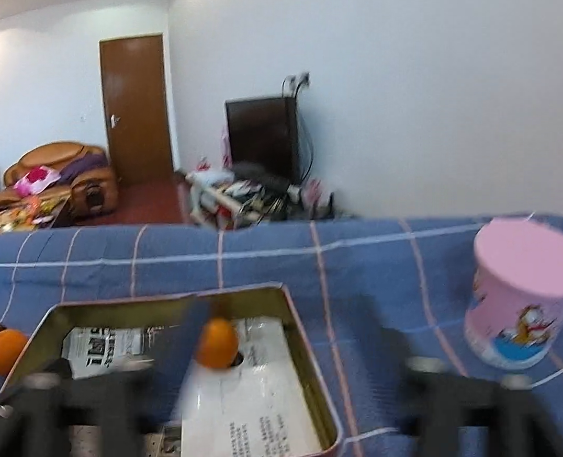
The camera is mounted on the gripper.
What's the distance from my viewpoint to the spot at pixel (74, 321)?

The camera sees the spot at pixel (74, 321) at a depth of 9.0 inches.

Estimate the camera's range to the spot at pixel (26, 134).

As far as I can tell, the spot at pixel (26, 134) is 118.9 inches from the camera.

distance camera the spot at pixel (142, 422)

Seen from the camera, the spot at pixel (142, 422) lies at a depth of 2.3 inches.

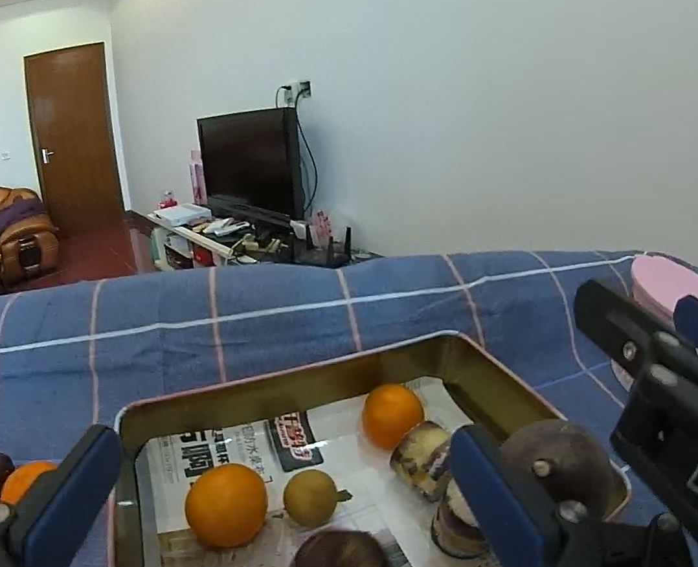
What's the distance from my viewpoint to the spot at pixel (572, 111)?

The camera sees the spot at pixel (572, 111) at a depth of 32.3 inches.

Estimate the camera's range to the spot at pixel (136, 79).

As far as I can tell, the spot at pixel (136, 79) is 108.8 inches from the camera.

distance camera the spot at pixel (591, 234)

Seen from the camera, the spot at pixel (591, 234) lies at a depth of 34.8 inches.

